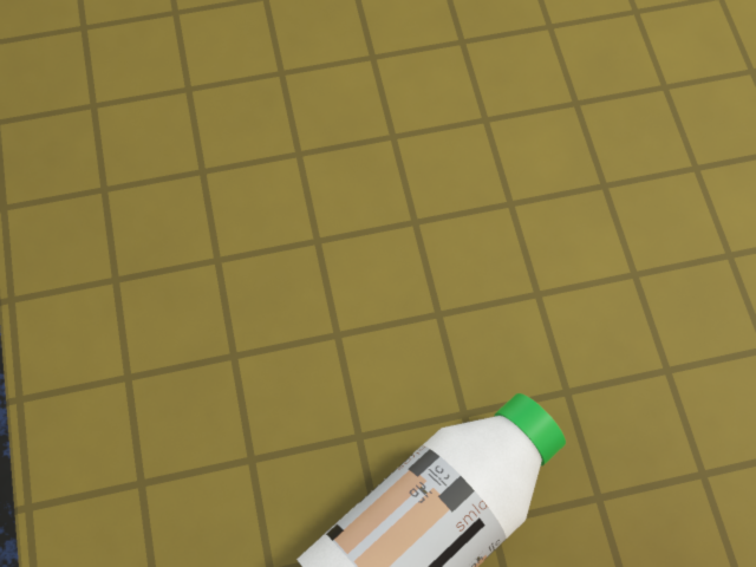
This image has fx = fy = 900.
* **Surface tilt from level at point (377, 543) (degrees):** 16
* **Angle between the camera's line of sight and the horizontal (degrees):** 69
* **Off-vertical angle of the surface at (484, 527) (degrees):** 51
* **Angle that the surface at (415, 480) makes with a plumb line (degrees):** 52
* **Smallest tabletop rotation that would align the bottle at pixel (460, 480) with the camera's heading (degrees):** 45
